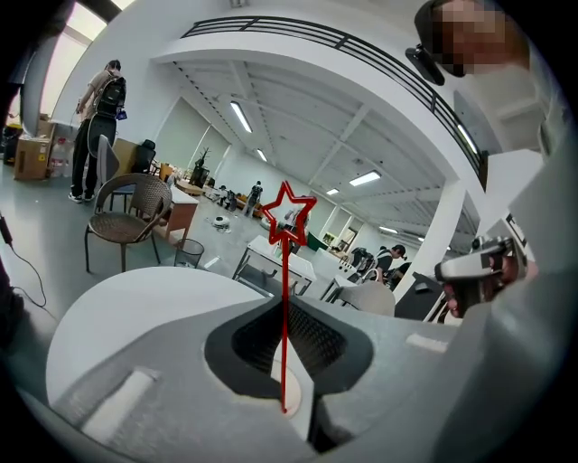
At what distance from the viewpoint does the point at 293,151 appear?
4.00 meters

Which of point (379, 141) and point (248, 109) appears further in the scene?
point (248, 109)

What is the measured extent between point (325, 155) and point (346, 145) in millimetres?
1133

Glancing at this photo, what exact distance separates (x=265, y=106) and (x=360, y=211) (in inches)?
167.06

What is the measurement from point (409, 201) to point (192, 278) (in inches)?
156.86

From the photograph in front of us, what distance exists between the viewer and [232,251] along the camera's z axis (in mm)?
2460

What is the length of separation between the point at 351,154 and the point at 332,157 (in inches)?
25.63

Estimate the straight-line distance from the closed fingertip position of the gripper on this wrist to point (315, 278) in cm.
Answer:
122.1

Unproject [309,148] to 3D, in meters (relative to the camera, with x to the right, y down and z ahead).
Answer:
(0.621, -2.172, 3.314)

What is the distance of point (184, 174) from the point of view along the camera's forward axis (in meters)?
3.93

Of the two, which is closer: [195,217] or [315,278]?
[315,278]

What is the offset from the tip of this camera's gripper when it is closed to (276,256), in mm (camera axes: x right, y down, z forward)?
(-94, 192, 1109)

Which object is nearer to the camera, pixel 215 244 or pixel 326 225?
pixel 215 244

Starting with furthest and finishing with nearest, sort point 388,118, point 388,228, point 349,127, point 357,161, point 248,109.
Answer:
point 388,228 → point 248,109 → point 357,161 → point 349,127 → point 388,118

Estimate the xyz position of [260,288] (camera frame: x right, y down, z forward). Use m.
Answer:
(-0.258, 0.598, 1.288)

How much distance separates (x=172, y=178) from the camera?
3.849ft

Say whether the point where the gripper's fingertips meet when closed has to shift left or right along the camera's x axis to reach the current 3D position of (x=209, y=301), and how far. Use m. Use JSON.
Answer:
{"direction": "left", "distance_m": 0.197}

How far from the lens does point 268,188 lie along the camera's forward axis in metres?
5.03

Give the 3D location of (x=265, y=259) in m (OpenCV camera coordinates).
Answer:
(-0.191, 0.268, 1.202)

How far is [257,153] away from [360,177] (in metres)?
3.94

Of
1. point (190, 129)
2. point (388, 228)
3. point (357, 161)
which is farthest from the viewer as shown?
point (388, 228)

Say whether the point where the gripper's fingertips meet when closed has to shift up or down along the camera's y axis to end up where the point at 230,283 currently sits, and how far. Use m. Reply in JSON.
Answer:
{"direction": "down", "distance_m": 0.113}

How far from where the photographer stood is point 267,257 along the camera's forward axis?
1.19 metres

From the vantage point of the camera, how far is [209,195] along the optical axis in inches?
189.88

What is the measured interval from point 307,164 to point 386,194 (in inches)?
105.20

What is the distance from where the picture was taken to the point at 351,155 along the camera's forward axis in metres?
2.57

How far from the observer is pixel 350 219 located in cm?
456.2
